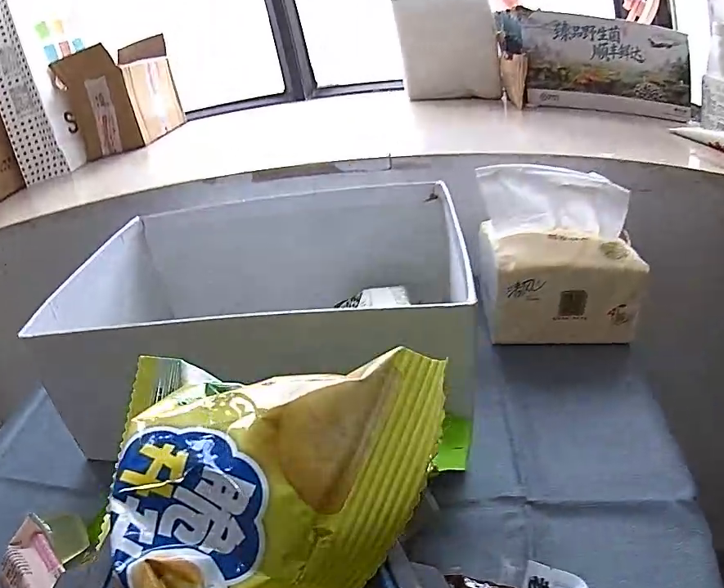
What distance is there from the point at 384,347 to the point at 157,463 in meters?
0.18

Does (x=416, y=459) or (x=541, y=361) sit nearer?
(x=416, y=459)

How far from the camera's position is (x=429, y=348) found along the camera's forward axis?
10.16 inches

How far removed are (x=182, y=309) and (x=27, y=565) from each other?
32.3 cm

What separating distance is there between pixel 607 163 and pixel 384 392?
0.47 meters

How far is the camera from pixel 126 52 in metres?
0.92

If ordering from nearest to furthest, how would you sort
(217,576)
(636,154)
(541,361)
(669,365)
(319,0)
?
(217,576)
(541,361)
(636,154)
(669,365)
(319,0)

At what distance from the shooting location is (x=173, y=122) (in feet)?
3.02

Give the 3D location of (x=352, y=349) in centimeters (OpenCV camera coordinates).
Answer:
(-0.5, 2.9, 26.2)

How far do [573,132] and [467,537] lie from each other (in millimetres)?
494

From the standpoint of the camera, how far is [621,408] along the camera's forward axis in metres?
0.34

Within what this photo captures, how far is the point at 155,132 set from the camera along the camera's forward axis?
0.84m

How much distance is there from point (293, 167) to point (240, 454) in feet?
1.45

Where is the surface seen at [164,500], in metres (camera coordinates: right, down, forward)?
(-0.037, 0.039, 0.084)

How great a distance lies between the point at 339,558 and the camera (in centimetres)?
8.5

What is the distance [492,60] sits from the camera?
0.75 metres

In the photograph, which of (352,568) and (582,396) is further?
(582,396)

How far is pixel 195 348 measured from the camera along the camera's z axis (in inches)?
10.53

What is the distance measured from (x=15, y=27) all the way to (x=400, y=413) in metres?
0.92

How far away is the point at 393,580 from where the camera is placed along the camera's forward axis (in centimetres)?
8.5

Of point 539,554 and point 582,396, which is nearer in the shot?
point 539,554

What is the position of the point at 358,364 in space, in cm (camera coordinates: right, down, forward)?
(-0.2, 3.7, 26.6)

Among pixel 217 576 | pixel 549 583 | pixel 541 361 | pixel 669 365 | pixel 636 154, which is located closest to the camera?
pixel 217 576
